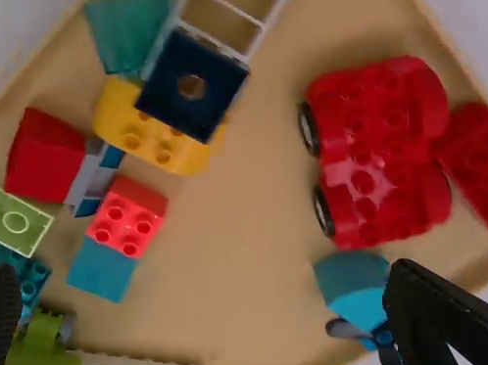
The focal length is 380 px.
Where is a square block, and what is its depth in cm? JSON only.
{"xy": [192, 84], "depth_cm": 14.7}
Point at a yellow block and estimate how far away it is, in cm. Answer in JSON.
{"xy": [127, 128], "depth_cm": 18.4}
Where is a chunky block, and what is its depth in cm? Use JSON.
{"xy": [10, 221], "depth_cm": 20.3}
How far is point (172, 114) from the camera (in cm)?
14.7
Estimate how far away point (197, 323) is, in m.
0.255
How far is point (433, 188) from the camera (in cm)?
18.2
